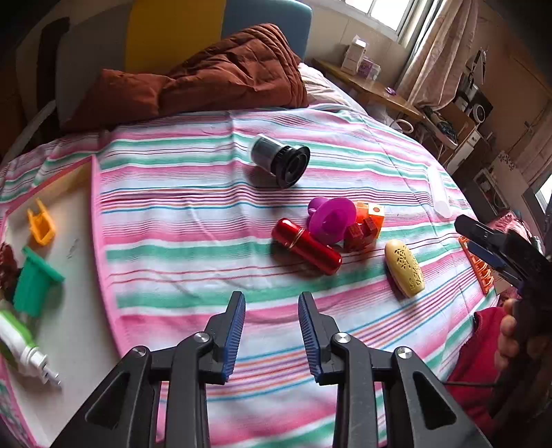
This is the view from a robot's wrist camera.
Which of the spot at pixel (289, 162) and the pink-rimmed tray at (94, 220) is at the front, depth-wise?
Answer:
pink-rimmed tray at (94, 220)
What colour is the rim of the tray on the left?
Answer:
Pink.
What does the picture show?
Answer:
A black gripper is over a bed with a striped cover, where several small colourful objects lie beside a tray holding more items.
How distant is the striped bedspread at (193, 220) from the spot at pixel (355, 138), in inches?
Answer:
14.3
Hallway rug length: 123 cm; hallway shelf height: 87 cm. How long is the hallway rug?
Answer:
123 cm.
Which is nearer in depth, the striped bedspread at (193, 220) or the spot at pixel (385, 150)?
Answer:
striped bedspread at (193, 220)
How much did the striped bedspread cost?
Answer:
I can't tell its price from the photo.
